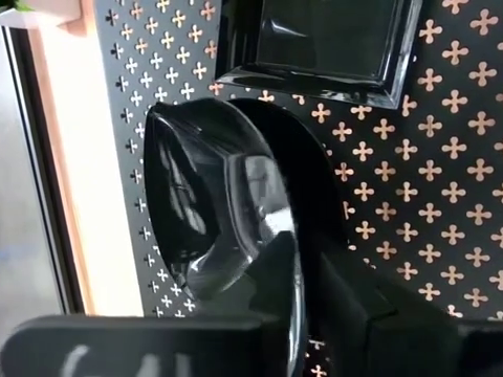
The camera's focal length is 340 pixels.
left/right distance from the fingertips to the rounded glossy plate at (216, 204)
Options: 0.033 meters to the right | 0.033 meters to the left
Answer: 0.033 meters to the left
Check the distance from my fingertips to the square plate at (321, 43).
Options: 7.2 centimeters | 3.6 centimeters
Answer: 7.2 centimeters
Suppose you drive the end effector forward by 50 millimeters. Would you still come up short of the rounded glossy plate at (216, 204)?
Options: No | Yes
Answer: No
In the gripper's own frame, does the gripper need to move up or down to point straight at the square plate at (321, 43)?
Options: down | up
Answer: up
